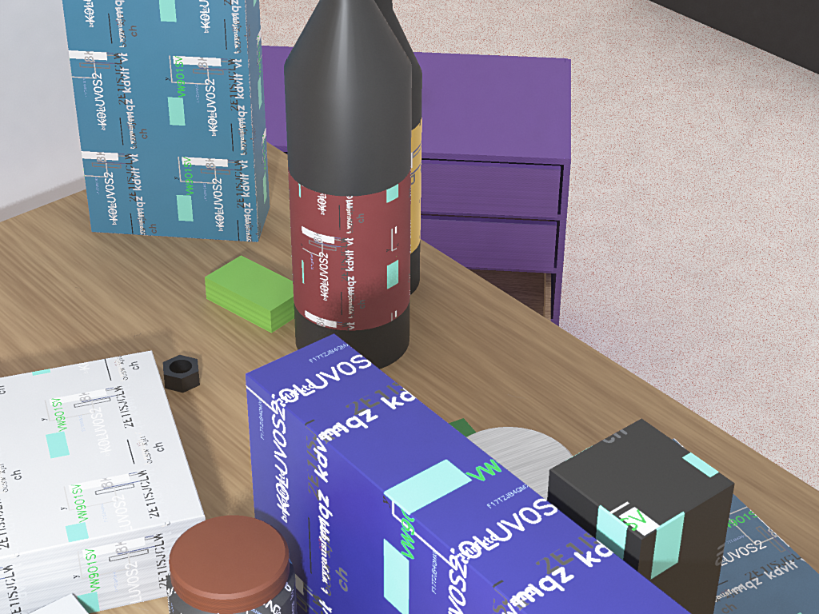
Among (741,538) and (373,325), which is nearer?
(741,538)

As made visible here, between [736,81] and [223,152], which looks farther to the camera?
[736,81]

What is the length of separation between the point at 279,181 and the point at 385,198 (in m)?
0.323

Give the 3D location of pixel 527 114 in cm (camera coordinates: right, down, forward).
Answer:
(17.6, -28.7, 241.2)

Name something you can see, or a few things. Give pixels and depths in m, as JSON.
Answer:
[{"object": "jar", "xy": [231, 569], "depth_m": 0.875}, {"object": "nut", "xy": [181, 373], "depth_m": 1.185}]

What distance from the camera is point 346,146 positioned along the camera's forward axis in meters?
1.096

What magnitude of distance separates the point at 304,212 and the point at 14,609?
34.0cm

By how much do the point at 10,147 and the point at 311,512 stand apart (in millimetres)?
707

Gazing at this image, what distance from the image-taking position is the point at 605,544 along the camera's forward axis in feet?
2.630

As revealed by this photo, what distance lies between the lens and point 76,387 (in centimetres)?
109.3

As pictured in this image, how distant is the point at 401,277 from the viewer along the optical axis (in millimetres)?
1183

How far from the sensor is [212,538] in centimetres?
89.5

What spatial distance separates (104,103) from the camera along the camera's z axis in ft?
4.239

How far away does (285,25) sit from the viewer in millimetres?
3758

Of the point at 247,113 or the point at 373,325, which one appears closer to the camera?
the point at 373,325

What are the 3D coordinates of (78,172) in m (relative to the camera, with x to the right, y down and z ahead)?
(-0.314, -0.128, 1.533)

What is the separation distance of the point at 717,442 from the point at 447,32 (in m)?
2.690

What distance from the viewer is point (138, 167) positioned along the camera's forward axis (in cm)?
132.3
